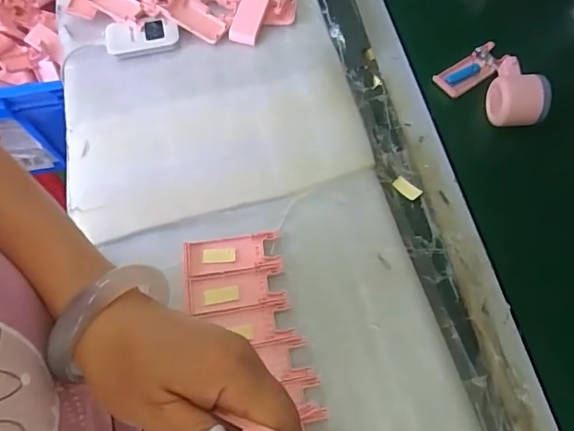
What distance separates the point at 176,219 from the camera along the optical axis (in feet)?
1.761

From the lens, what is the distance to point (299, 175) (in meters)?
0.553

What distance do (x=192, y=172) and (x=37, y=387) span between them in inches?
14.48

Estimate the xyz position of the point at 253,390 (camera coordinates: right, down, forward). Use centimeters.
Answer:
(-1.5, 8.1, 22.0)

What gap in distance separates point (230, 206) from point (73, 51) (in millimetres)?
330

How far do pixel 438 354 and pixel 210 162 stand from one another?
0.328 metres

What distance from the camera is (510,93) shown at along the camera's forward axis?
54.7cm

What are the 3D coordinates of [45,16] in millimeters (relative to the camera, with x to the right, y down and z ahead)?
(-395, -327, 784)

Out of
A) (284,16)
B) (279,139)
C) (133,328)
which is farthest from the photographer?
(284,16)

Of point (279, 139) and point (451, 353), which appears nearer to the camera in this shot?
point (451, 353)

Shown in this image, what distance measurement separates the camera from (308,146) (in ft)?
1.868

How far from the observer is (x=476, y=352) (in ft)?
1.493

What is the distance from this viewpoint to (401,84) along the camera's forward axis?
24.22 inches

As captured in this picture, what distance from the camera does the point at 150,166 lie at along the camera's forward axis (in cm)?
56.9

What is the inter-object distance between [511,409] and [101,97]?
57.8 centimetres

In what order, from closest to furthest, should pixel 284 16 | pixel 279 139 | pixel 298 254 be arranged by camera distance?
pixel 298 254 → pixel 279 139 → pixel 284 16

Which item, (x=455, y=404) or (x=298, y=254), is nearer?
(x=455, y=404)

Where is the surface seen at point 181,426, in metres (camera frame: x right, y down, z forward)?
(-0.046, 0.092, 0.209)

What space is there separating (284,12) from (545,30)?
488mm

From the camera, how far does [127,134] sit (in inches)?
23.03

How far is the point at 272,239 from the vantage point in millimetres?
523

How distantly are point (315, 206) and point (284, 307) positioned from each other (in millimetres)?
119

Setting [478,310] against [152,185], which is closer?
[478,310]
